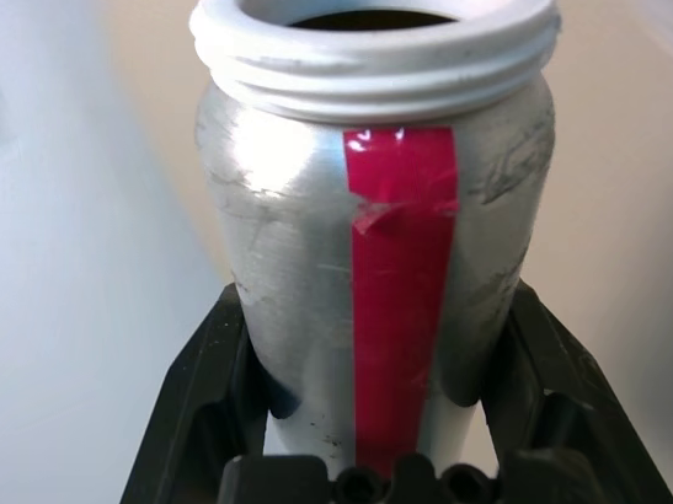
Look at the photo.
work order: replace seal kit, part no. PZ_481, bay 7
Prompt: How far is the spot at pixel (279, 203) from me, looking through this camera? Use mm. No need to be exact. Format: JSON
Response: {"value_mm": 62}

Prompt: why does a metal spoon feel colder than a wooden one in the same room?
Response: metal conducts heat away from your hand faster than wood does.

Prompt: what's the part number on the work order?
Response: the part number is PZ_481.

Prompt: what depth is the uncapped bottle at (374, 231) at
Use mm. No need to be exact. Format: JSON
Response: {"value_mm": 61}

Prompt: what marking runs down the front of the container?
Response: a vertical red tape stripe

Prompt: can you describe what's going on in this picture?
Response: a black gripper is holding a scuffed silver container with a white threaded neck and a strip of red tape down its front. the top is open with no lid on. the background is blurry, with pale bluish and beige areas.

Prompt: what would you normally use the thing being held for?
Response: it's a container, so it's normally used for holding and storing stuff like liquids.

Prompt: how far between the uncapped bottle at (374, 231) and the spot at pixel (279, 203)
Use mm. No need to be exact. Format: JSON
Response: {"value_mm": 12}

